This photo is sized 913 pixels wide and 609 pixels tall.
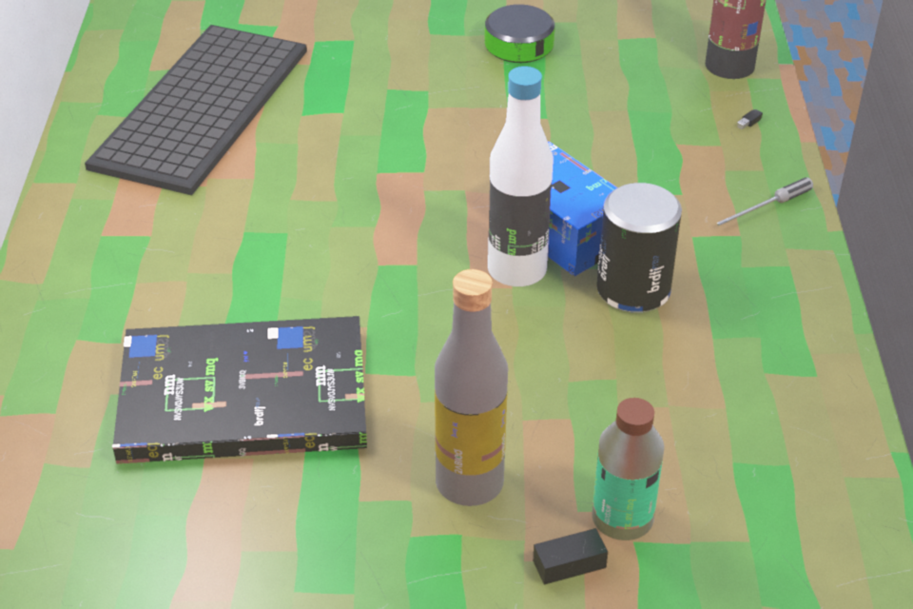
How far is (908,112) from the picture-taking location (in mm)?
2126

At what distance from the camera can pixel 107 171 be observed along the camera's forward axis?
5.287ft

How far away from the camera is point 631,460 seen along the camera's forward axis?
1.186m

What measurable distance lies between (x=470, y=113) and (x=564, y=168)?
0.718 feet

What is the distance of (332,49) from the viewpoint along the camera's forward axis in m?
1.807

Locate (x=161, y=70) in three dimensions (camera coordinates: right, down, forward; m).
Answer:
(-0.353, -0.279, 1.770)

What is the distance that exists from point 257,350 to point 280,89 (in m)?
0.463

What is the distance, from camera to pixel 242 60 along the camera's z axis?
1.759 m

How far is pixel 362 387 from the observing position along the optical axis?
1.351 metres

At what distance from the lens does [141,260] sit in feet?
4.967

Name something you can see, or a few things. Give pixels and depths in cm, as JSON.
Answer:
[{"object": "book", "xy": [241, 390], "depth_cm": 134.8}]

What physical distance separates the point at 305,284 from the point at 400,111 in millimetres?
312

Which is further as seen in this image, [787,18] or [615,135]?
[787,18]

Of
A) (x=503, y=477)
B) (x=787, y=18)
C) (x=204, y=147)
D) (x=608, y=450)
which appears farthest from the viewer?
(x=787, y=18)

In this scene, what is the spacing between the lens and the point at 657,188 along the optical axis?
1.426m

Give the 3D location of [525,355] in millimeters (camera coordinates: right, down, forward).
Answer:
(66, 49, 1413)

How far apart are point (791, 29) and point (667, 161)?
1.968 m

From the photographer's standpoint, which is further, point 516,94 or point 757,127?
point 757,127
